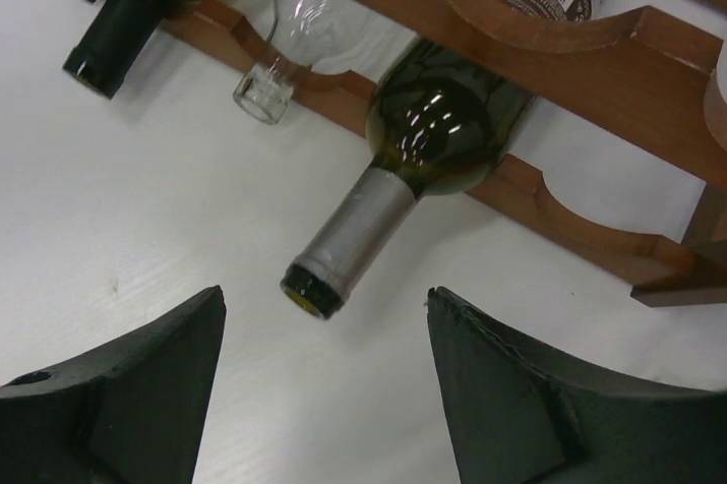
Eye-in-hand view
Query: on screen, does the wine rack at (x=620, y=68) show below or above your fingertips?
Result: The wine rack at (x=620, y=68) appears above the fingertips in the shot.
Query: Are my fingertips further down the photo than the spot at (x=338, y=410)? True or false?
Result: False.
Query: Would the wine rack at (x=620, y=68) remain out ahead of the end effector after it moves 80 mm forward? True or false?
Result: false
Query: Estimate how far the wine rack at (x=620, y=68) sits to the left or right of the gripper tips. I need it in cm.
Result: Probably 9.4 cm to the right.
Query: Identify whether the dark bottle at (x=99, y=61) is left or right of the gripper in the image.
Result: Left, that's it.
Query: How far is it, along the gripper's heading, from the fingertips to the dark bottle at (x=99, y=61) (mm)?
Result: It's 155 mm.
